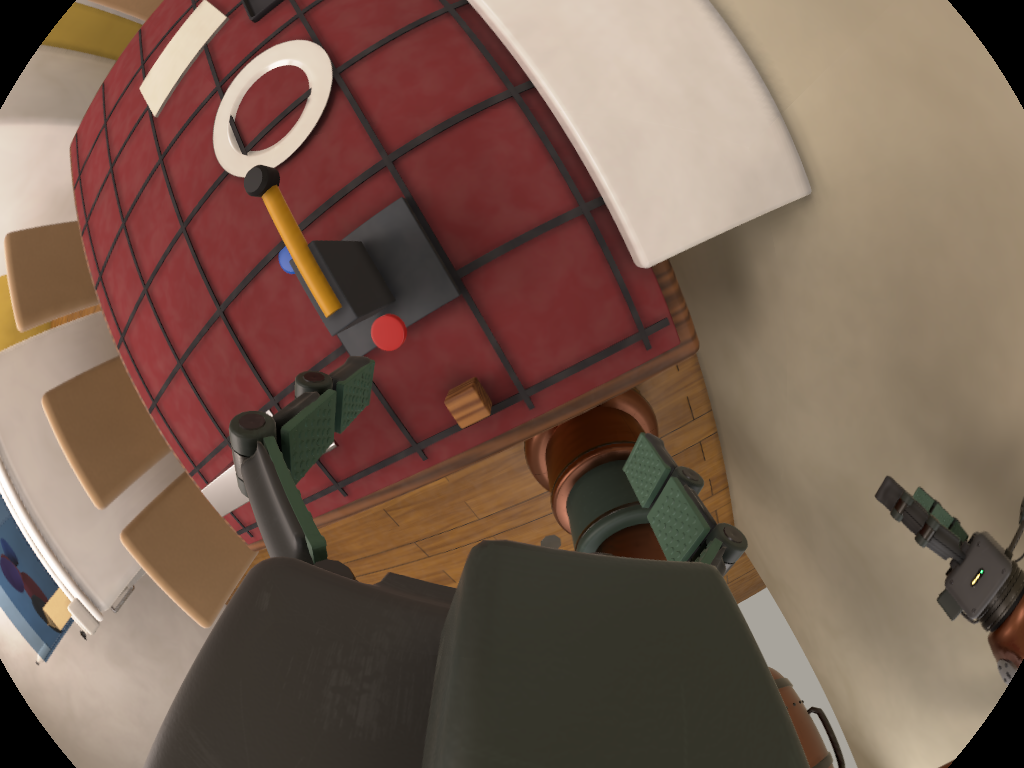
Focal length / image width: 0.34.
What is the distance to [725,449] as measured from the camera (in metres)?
1.407

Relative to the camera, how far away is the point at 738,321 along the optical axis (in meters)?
0.833

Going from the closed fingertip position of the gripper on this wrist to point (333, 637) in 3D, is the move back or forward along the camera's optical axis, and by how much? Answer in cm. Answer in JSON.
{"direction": "back", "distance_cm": 14.0}

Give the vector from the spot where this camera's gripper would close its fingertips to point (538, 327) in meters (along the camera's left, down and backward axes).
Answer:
(-0.040, -0.098, -0.320)

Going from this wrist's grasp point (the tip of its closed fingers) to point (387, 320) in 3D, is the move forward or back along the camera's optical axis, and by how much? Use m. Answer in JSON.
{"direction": "forward", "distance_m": 0.115}

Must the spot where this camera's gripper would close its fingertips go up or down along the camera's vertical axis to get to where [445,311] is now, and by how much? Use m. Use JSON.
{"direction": "up", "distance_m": 0.120}

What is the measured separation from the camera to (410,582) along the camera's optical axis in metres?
0.050

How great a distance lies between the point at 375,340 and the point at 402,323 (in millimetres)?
30

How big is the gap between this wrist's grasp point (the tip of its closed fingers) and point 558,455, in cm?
91.9

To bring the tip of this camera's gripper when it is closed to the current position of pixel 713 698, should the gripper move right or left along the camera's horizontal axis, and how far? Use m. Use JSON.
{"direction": "right", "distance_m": 0.019}

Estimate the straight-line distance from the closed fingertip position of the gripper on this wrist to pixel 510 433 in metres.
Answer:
0.395

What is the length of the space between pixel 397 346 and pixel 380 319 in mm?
28

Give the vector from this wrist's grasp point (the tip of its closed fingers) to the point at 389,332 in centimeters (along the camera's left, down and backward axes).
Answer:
(10.4, -6.2, -11.9)

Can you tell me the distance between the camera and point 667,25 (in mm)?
270

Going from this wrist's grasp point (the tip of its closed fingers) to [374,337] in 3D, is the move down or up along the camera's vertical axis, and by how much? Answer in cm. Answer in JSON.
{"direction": "up", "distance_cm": 5.9}

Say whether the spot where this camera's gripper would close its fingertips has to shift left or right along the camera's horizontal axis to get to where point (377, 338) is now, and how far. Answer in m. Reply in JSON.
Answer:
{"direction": "left", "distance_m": 0.116}

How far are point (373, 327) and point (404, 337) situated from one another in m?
0.030

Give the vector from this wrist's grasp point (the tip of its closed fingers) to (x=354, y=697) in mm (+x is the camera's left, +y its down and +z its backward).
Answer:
(15, 18, 146)

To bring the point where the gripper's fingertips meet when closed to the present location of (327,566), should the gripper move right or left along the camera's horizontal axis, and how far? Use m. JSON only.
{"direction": "left", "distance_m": 0.029}

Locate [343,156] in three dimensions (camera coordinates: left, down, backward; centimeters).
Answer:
(24.6, -33.2, -39.4)
